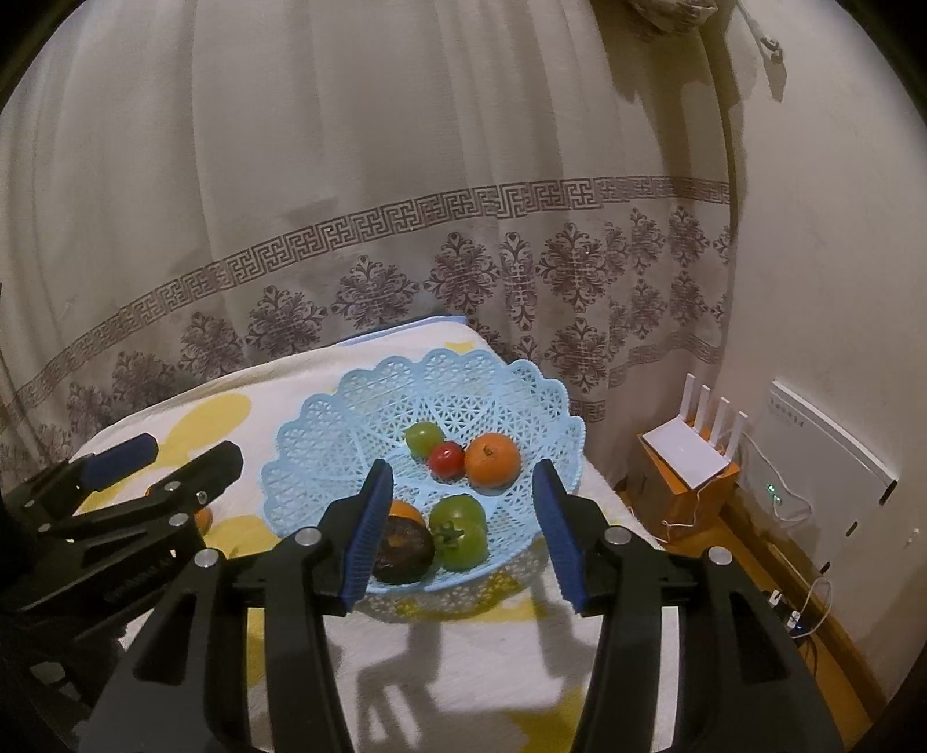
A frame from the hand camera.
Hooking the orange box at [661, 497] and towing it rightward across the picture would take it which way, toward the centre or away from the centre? away from the centre
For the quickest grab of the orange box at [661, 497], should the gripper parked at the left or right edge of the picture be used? right
